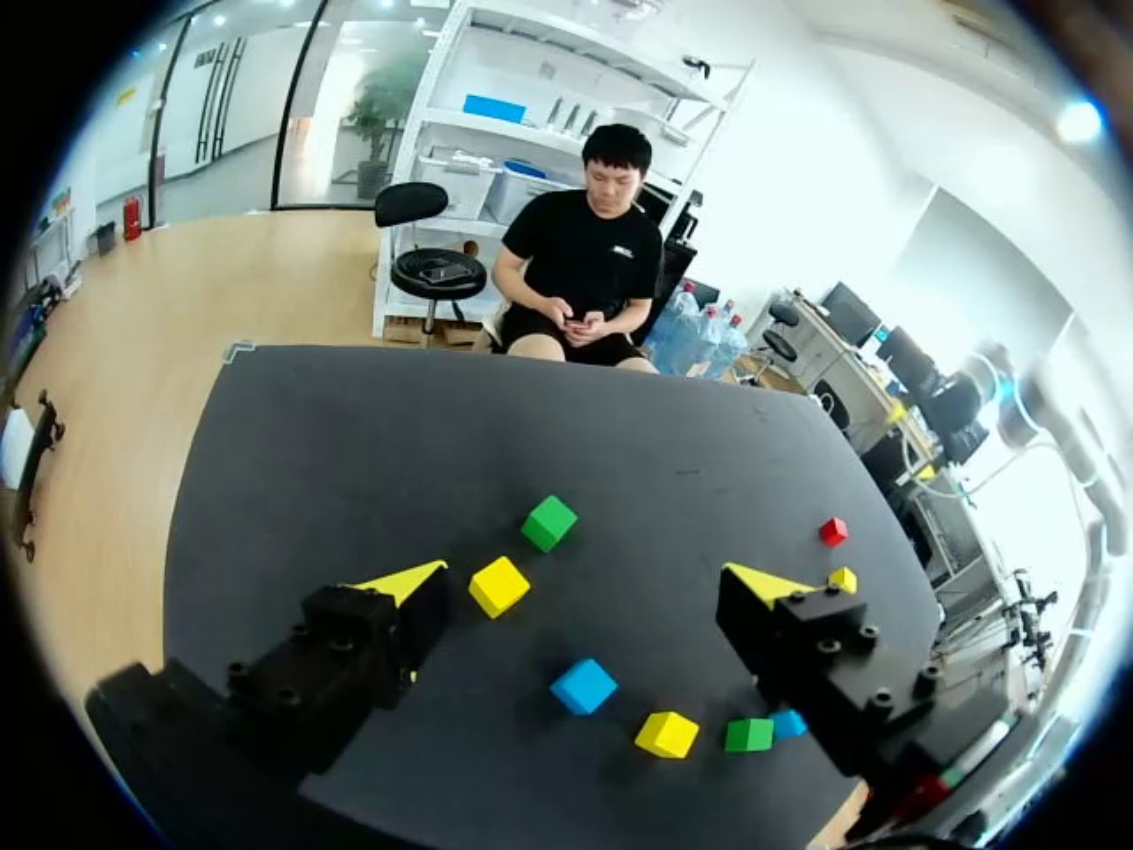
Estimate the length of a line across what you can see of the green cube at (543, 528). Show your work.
Actual size: about 4.0 cm
Edge pixels: (531, 540), (565, 507)
Size in pixels = sqrt((565 - 531)^2 + (540 - 507)^2) = 47 px
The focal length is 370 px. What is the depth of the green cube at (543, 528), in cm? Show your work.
Depth = focal length * actual size / size in pixels = 370 * 4.0 / 47 = 31.5 cm
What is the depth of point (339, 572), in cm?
21.4
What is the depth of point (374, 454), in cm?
29.2
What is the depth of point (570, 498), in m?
0.35
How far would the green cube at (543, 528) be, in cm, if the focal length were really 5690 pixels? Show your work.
Depth = focal length * actual size / size in pixels = 5690 * 4.0 / 47 = 484.3 cm
